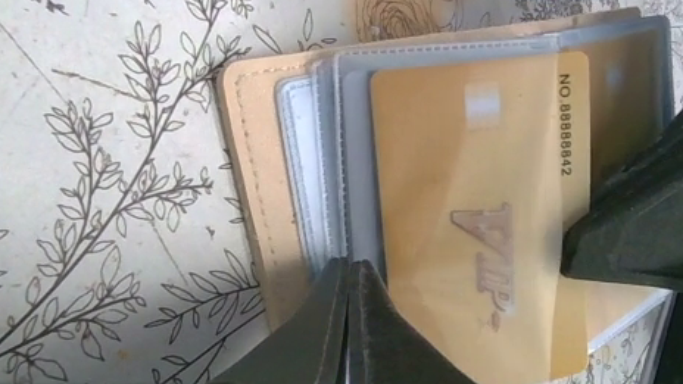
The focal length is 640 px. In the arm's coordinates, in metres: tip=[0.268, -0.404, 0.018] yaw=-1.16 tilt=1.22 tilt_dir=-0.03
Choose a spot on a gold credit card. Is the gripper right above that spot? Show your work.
Gold credit card: pixel (474, 143)
Where the gripper would land: (319, 270)
Offset right in the image ~ 0.018 m
Offset up in the image ~ 0.030 m
Image right, in the arm's axes = (cos(yaw), sin(yaw)) = (cos(-1.16), sin(-1.16)) = (0.399, -0.917)
Image up, in the arm's axes = (-sin(yaw), cos(yaw)) = (0.917, 0.399)
Move = offset right * image right + offset up * image up = 0.018 * (0.399, -0.917) + 0.030 * (0.917, 0.399) = (0.035, -0.005) m
Target = tip + move = (0.268, -0.404) + (0.035, -0.005) = (0.303, -0.409) m
Length of the move = sqrt(0.035**2 + (-0.005)**2) = 0.035 m
Lined up (within 0.02 m)? 0.035 >= 0.02, so no
